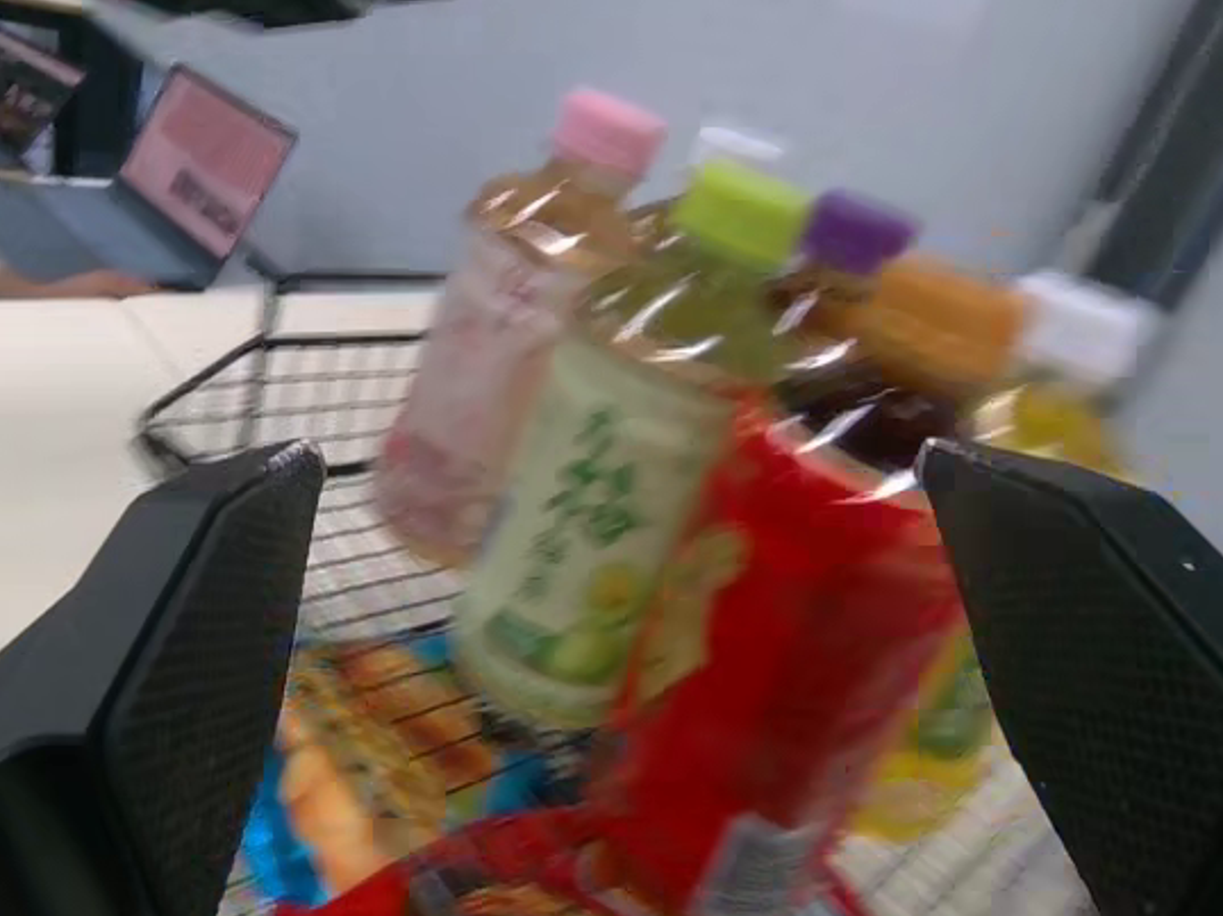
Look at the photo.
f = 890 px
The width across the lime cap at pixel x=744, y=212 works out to 3 cm.
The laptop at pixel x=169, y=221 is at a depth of 119 cm.
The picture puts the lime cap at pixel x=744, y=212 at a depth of 20 cm.
